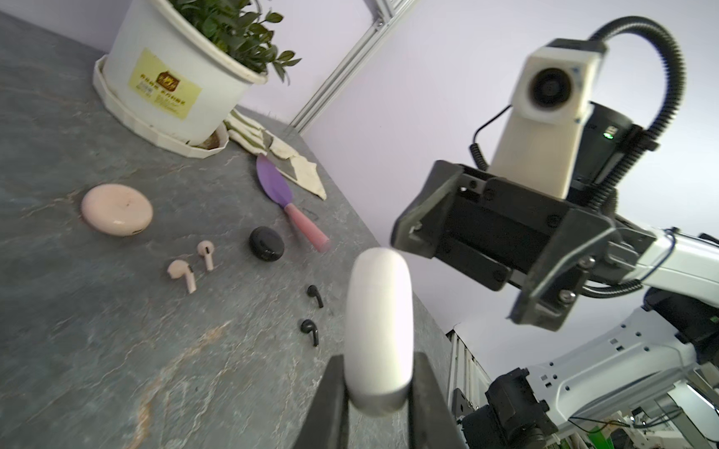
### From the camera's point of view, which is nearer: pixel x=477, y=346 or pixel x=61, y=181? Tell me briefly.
Closer: pixel x=61, y=181

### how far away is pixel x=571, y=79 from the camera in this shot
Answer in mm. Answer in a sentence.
It's about 136 millimeters away.

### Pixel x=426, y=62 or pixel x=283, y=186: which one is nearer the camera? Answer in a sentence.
Pixel x=283, y=186 is nearer the lens.

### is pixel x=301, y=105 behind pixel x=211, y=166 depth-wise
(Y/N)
Y

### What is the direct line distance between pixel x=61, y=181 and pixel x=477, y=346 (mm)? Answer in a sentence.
They're about 853 millimeters apart.

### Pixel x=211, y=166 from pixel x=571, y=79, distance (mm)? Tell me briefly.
437 millimeters

